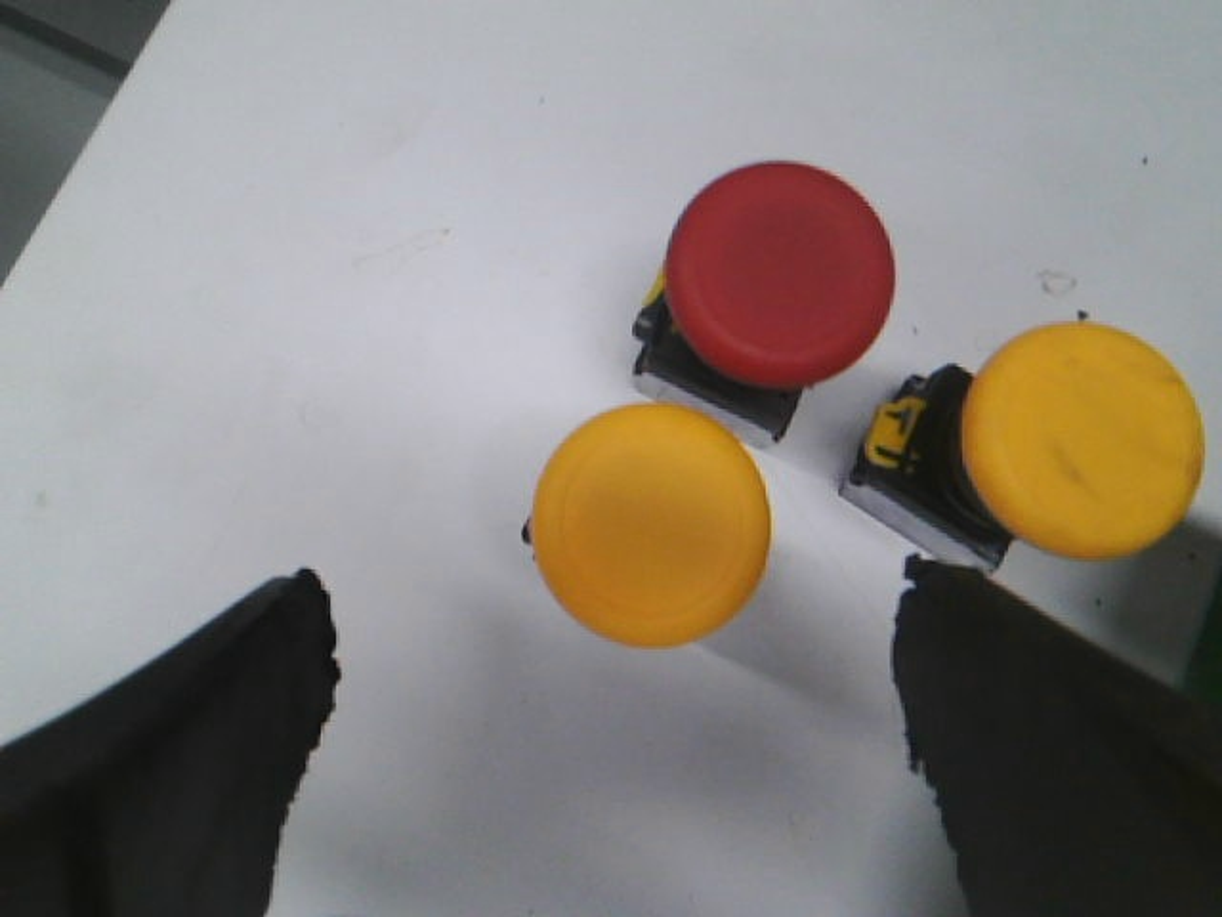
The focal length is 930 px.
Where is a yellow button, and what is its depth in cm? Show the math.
Location: (652, 524)
Opposite edges: (531, 526), (770, 526)
Size in the image = 770 − 531 = 239 px
Actual size ≈ 3.8 cm
Depth = focal length × actual size / size in the image = 930 × 3.8 / 239 = 14.8 cm
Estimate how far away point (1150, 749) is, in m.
0.07
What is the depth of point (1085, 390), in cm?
15.2
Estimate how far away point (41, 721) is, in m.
0.21
